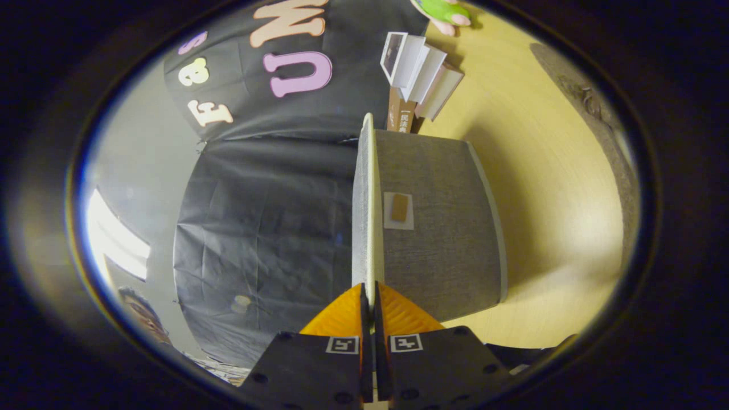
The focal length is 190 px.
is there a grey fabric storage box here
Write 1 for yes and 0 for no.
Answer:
1
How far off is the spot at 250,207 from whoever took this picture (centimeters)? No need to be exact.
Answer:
85
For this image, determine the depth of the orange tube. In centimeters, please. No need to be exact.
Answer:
not in the image
